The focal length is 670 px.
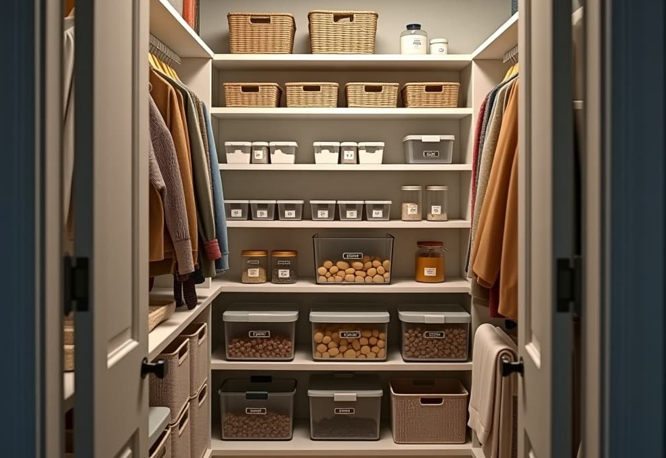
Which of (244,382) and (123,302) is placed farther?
(244,382)

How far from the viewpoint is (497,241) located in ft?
7.67

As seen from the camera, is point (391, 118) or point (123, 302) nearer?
point (123, 302)

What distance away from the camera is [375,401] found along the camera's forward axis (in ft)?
10.9

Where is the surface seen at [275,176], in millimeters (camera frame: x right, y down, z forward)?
(-318, -290, 3687)

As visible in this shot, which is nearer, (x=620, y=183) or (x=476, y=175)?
(x=620, y=183)

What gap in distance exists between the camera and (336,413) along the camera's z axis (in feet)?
11.0

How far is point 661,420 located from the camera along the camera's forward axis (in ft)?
3.56

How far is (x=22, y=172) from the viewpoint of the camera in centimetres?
107

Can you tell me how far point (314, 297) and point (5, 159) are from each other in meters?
2.76

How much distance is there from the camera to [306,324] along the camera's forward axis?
3.72 metres

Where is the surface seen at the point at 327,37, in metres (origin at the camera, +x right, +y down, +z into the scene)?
(-0.03, -0.95, 3.33)

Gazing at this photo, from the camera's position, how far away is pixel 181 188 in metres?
2.31

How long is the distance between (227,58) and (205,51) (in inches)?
6.3

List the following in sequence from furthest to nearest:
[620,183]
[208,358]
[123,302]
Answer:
[208,358]
[123,302]
[620,183]

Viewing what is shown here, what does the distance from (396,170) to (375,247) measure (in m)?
0.41

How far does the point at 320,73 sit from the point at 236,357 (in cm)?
158

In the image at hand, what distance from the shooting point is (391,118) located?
3.59 metres

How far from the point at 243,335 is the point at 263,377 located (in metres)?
0.34

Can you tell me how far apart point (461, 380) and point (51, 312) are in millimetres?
2823

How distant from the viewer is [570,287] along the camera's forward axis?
4.02 ft

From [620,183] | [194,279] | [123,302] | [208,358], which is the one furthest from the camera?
[208,358]

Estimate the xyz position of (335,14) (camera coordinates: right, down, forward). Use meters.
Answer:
(0.01, -1.06, 3.33)
